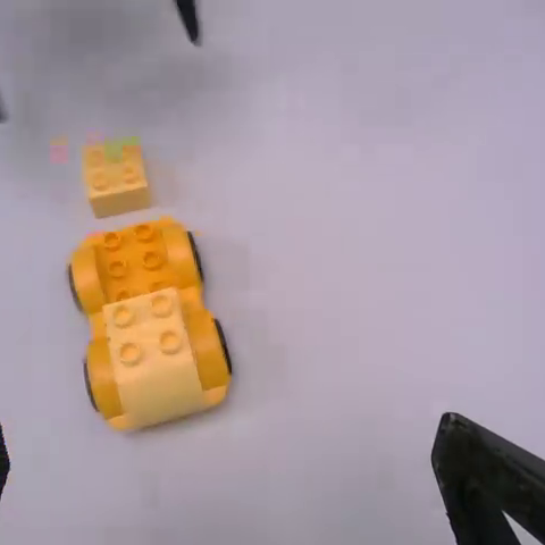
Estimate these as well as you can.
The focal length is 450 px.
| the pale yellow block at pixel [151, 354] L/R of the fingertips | left |
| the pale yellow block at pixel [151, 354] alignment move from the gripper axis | left: 0.026 m, down: 0.030 m |
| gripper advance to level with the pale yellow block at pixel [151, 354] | 0.072 m |
